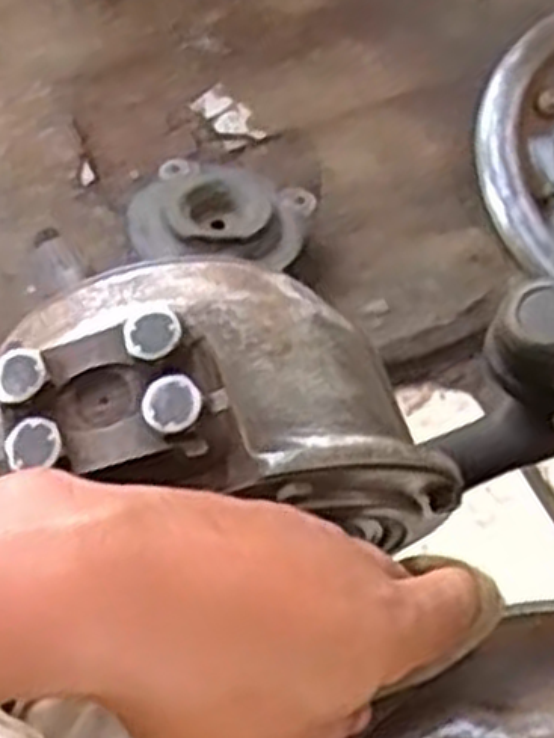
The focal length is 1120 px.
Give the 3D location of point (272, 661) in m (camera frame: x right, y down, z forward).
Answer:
(-0.002, 0.068, 0.265)

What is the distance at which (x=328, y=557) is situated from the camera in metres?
0.29

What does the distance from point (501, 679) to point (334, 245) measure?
1.782 feet

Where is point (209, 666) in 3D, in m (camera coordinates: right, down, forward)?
(-0.016, 0.067, 0.254)

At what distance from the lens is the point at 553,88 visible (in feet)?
2.94

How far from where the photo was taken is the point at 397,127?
0.95 meters

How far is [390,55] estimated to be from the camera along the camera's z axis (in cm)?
99.1

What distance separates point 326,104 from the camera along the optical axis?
95.5 cm

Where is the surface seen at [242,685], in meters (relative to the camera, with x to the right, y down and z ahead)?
(-0.009, 0.072, 0.260)

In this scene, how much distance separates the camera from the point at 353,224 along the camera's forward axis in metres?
0.89

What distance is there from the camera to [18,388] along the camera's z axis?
0.34 m

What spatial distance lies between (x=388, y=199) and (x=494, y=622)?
1.947ft

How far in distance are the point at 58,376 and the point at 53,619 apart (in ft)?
0.41

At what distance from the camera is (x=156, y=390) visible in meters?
0.34

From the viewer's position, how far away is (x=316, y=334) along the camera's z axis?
1.343 ft
